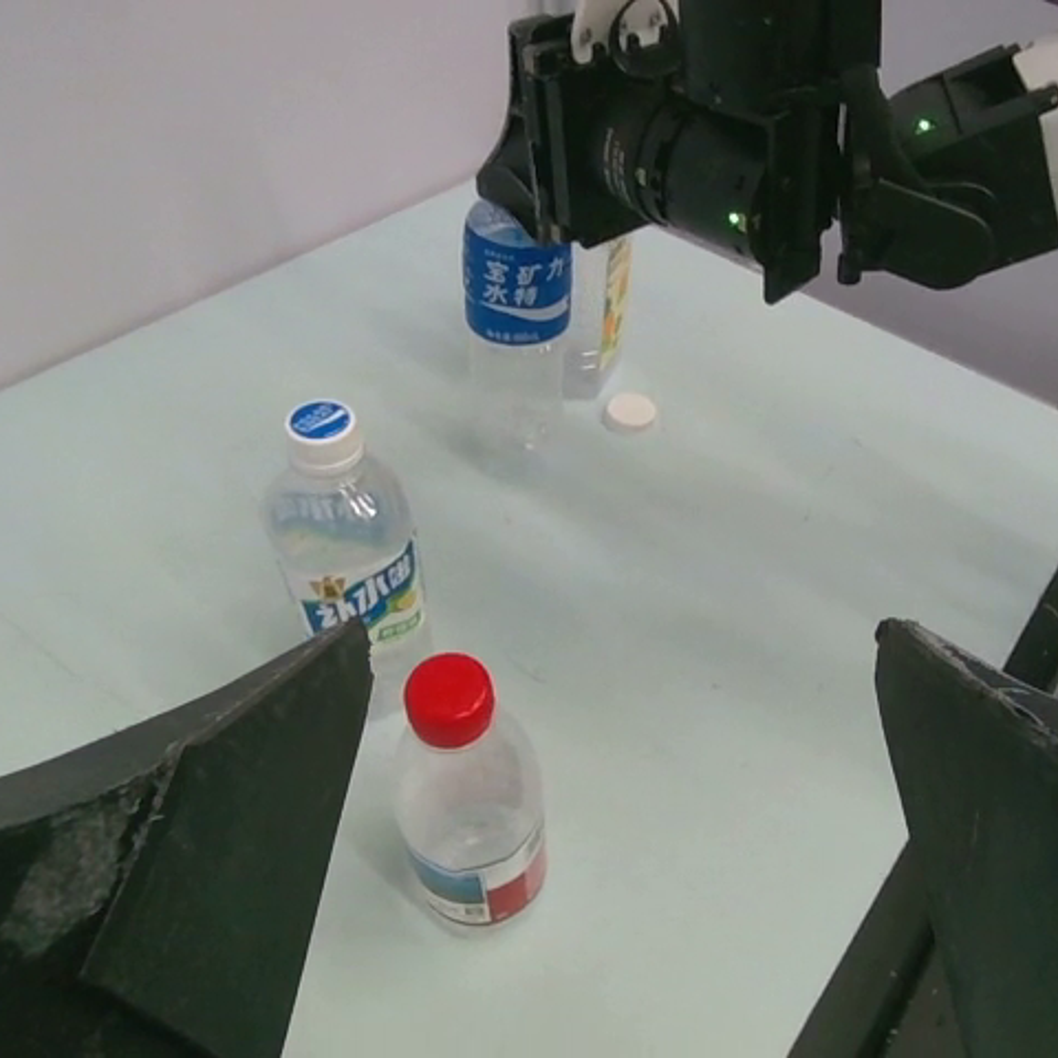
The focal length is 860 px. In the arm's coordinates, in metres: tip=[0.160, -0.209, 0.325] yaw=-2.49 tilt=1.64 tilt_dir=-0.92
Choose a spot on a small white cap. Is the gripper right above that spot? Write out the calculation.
Small white cap: pixel (322, 428)
Going straight down, the gripper lands: below the picture
Gap right in the picture ≈ -0.118 m
Gap up in the picture ≈ 0.192 m
Picture right, in the arm's axes = (cos(yaw), sin(yaw)) = (cos(-2.49), sin(-2.49)) = (-0.795, -0.606)
Picture up, in the arm's axes = (-sin(yaw), cos(yaw)) = (0.606, -0.795)
Move = gap right × picture right + gap up × picture up = -0.118 × (-0.795, -0.606) + 0.192 × (0.606, -0.795) = (0.210, -0.081) m
Target = tip + move = (0.160, -0.209) + (0.210, -0.081) = (0.370, -0.290) m
Length of the move = √(0.210² + (-0.081)²) = 0.225 m
Lined up (within 0.02 m)? 0.225 ≥ 0.02, so no
